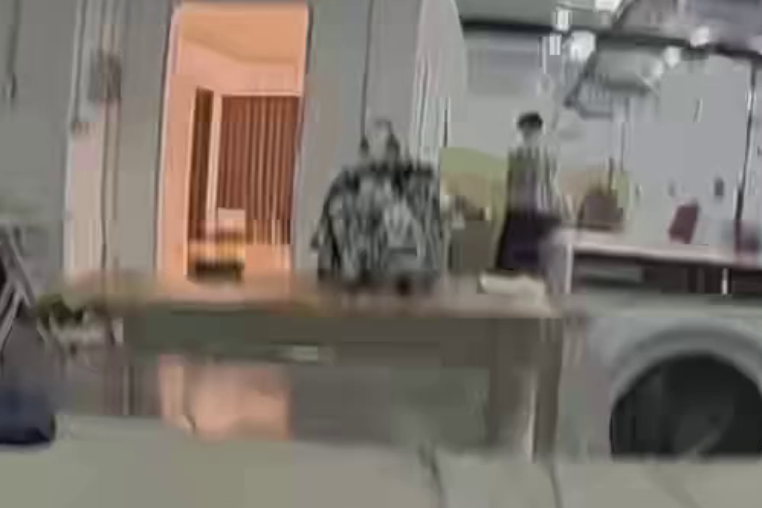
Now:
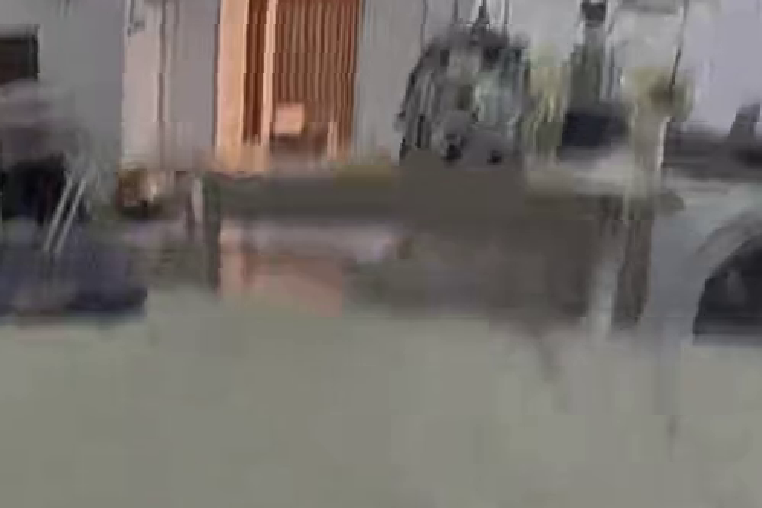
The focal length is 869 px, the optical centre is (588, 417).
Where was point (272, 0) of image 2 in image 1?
[217, 100]
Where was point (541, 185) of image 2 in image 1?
[456, 306]
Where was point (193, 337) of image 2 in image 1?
[98, 471]
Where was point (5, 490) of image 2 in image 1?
out of view
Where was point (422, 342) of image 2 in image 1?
[322, 476]
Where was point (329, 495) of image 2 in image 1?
out of view
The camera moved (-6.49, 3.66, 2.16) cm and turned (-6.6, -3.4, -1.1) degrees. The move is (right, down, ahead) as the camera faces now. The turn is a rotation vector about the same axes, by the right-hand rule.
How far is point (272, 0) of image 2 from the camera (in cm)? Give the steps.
In image 1: (217, 100)
Lens distortion: too large to triangulate
Estimated depth ~ 582.6 cm
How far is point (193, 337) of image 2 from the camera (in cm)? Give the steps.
In image 1: (98, 471)
Lens distortion: too large to triangulate
Estimated depth ~ 95.3 cm
